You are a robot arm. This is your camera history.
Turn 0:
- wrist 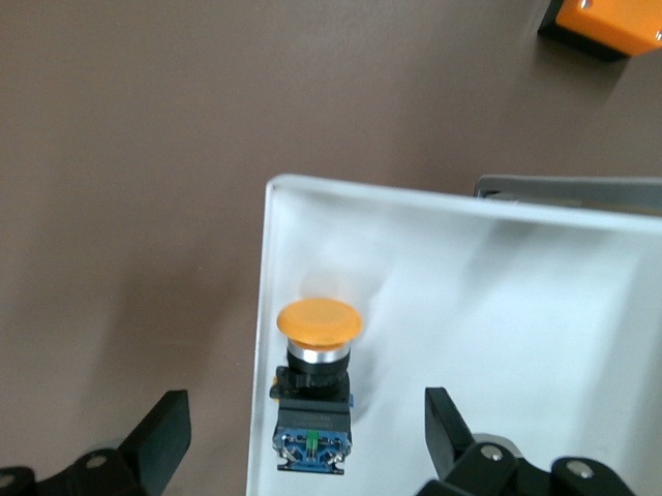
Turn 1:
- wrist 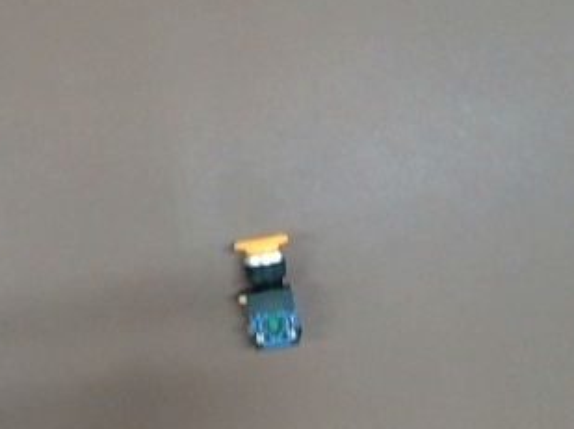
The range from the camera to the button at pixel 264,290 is 20.0 inches.
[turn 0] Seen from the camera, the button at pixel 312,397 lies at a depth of 6.9 inches.
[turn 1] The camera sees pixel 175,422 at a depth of 20.8 inches.
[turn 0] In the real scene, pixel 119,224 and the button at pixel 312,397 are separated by 13.1 inches, point to point.
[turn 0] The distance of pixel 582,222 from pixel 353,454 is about 6.6 inches.
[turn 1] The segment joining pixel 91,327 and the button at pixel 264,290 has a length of 5.3 inches.
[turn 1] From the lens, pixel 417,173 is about 20.9 inches away.
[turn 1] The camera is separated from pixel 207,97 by 20.9 inches.
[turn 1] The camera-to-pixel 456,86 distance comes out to 20.9 inches.
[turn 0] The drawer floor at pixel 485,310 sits 7.7 inches from the camera.
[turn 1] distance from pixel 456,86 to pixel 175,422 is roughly 12.6 inches
